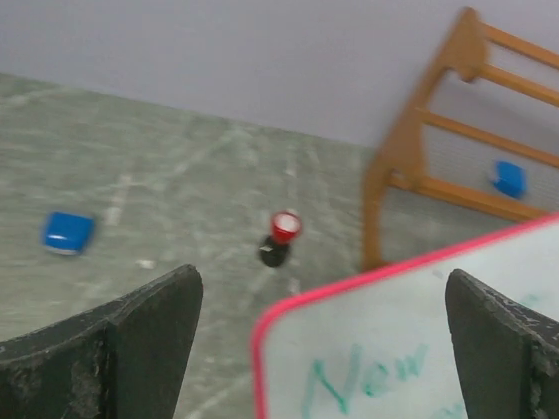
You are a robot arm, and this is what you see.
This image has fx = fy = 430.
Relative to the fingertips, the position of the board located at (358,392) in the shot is lower.
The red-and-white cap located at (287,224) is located 37 cm from the end effector's fingertips.
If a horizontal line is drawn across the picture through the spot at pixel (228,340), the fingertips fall above it.
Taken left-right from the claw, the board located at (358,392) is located 2 cm to the right.
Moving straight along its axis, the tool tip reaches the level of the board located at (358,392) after 2 cm.
